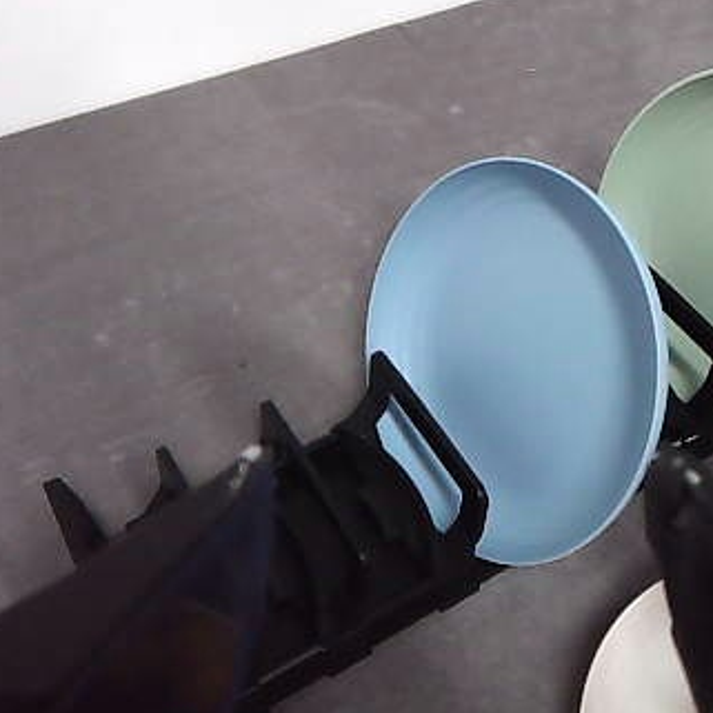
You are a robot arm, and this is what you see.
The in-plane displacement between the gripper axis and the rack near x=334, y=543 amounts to 6.7 centimeters to the left and 24.1 centimeters down.
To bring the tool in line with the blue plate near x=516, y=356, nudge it right.
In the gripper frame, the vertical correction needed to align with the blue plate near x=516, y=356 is 15.4 centimeters down.
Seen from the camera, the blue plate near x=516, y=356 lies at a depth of 53.2 centimeters.
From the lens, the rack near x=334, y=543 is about 52.4 centimeters away.
